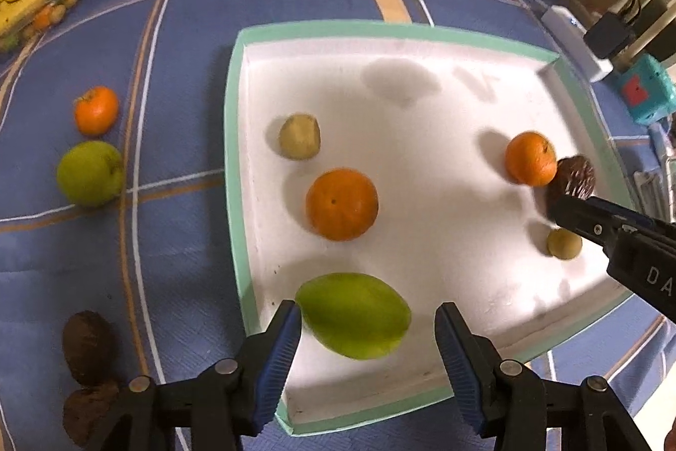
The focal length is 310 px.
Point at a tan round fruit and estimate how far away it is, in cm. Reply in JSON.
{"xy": [300, 136], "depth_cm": 15.5}
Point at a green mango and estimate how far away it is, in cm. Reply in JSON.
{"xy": [355, 314], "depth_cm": 12.5}
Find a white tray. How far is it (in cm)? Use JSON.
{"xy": [232, 174], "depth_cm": 13.9}
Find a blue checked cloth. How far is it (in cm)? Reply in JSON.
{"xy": [184, 23], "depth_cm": 18.5}
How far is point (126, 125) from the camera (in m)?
0.157
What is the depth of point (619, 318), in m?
0.198
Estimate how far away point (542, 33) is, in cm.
29.1
